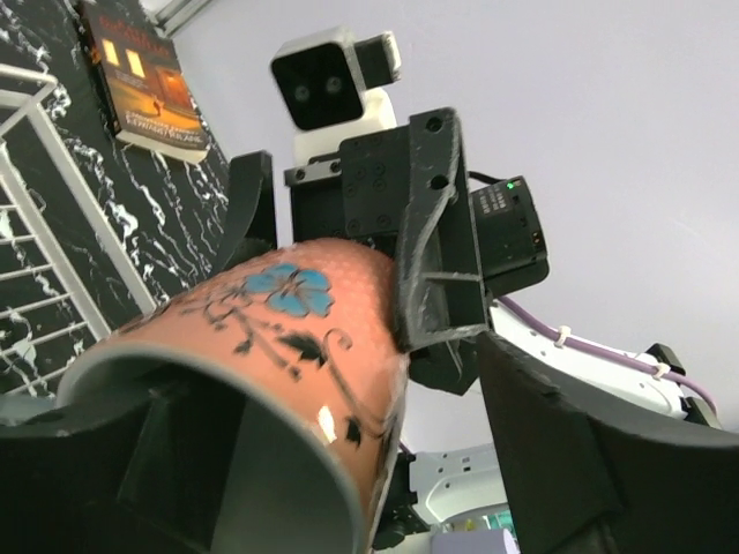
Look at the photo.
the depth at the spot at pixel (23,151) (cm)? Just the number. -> 41.8
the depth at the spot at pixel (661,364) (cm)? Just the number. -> 38.4
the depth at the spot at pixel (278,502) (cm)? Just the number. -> 12.5
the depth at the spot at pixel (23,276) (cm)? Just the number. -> 37.2
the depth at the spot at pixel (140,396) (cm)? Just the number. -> 8.7
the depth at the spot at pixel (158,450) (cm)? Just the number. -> 8.4
